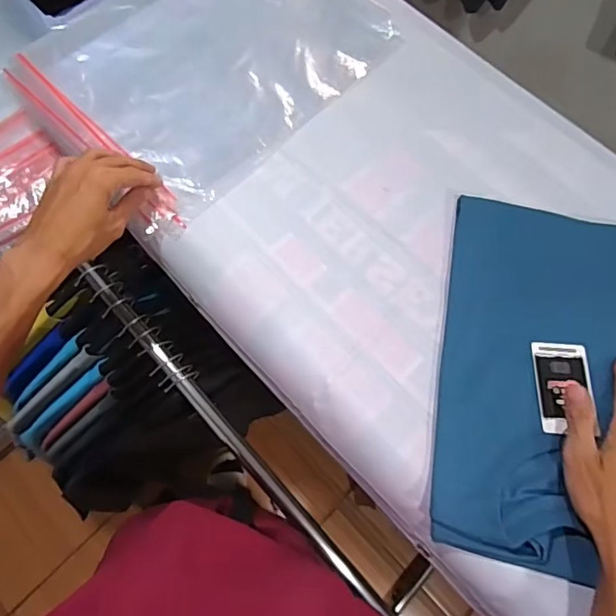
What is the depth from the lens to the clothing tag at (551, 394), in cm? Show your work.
Edges: (549, 343), (562, 436)
Actual size parallel to the image plane ~ 8.8 cm
Apparent size = sqrt((562 - 549)**2 + (436 - 343)**2) = 94 px
Focal length ~ 510 px
Depth = focal length * actual size / apparent size = 510 * 8.8 / 94 = 47.7 cm
